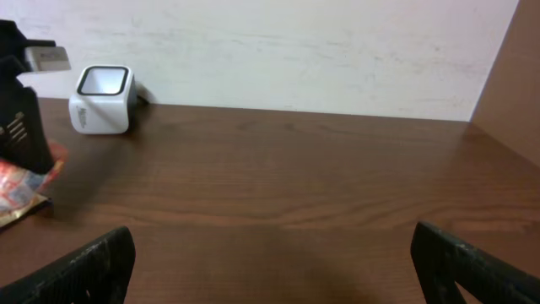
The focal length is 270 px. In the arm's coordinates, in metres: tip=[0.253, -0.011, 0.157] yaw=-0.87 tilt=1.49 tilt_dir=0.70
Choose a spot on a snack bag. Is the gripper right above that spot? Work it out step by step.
Snack bag: pixel (21, 182)
Going straight down, the gripper lands: below the picture
Error right in the picture ≈ -0.247 m
Error up in the picture ≈ 0.157 m
Picture right, in the arm's axes = (cos(yaw), sin(yaw)) = (cos(-0.87), sin(-0.87)) = (0.645, -0.764)
Picture up, in the arm's axes = (-sin(yaw), cos(yaw)) = (0.764, 0.645)
Move = error right * picture right + error up * picture up = -0.247 * (0.645, -0.764) + 0.157 * (0.764, 0.645) = (-0.039, 0.290) m
Target = tip + move = (0.253, -0.011) + (-0.039, 0.290) = (0.214, 0.279) m
Distance to move = sqrt((-0.039)^2 + 0.290^2) = 0.293 m
Lined up (within 0.02 m)? 0.293 >= 0.02, so no
